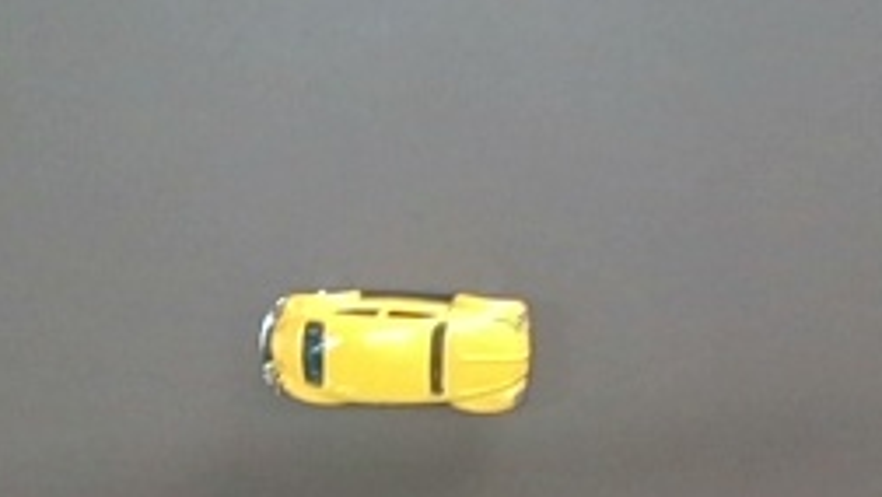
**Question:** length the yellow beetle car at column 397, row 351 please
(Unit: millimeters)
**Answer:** 111

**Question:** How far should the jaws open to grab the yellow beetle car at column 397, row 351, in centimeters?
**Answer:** 4.4

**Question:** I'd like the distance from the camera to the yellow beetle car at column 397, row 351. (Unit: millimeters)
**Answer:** 539

